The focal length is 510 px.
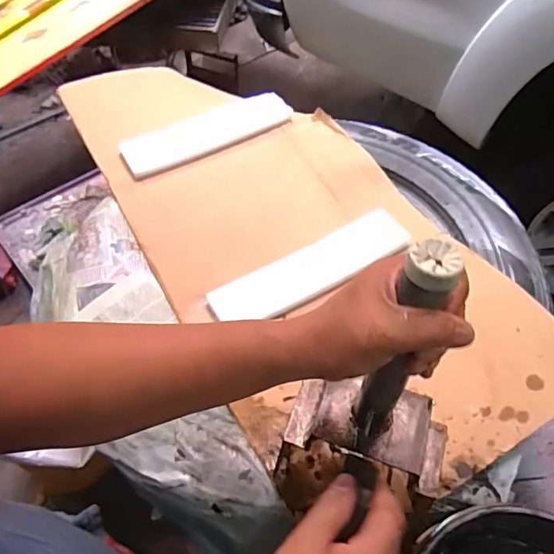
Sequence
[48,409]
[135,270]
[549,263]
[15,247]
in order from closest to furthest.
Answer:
[48,409], [135,270], [15,247], [549,263]

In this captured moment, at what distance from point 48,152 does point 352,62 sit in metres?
1.644

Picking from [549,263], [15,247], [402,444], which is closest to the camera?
[402,444]

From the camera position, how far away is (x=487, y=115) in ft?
4.246

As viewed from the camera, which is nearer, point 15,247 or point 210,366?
point 210,366

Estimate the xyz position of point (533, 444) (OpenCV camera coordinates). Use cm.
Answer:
(37.7, 24.7, 75.9)

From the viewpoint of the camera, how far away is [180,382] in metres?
0.370

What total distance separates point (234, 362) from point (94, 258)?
42.3 cm

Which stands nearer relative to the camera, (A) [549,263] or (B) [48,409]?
(B) [48,409]

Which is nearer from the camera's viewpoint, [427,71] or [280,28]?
[427,71]

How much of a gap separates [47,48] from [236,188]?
907 mm

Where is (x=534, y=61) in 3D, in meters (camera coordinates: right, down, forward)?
(0.560, -0.468, 1.121)

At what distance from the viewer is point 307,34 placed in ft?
5.029

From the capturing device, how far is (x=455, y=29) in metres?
1.411

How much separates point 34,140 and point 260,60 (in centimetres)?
123.5

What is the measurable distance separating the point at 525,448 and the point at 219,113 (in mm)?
719

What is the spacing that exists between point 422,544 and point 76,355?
0.361 m

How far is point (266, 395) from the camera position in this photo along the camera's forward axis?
588mm

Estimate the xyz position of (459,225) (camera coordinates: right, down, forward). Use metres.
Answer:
(0.265, -0.074, 0.744)

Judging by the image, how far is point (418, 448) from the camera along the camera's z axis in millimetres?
436

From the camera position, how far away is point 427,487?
1.454 ft

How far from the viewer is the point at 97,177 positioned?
1.124 m

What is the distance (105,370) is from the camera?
14.61 inches
